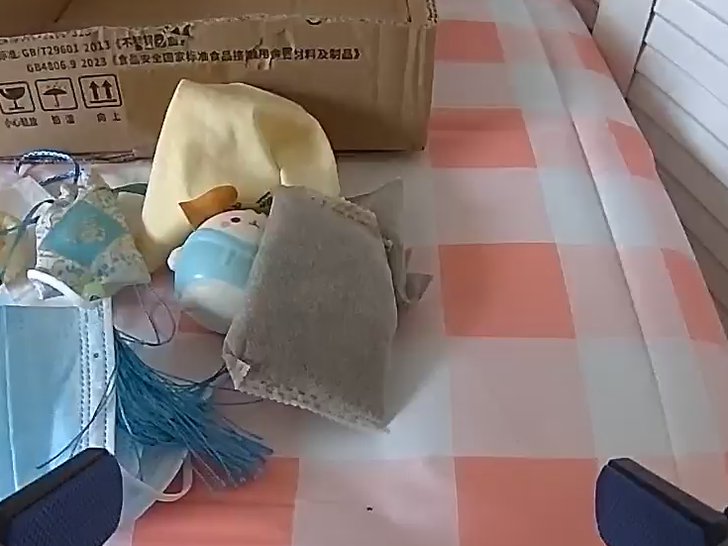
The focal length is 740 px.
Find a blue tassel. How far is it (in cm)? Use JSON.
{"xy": [157, 407], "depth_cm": 26.1}
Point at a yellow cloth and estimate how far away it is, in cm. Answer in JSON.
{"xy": [224, 135], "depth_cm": 30.9}
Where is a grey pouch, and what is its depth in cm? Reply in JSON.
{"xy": [312, 331], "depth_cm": 26.8}
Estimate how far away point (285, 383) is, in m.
0.26
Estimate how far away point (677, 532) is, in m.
0.10
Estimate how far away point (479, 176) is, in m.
0.37
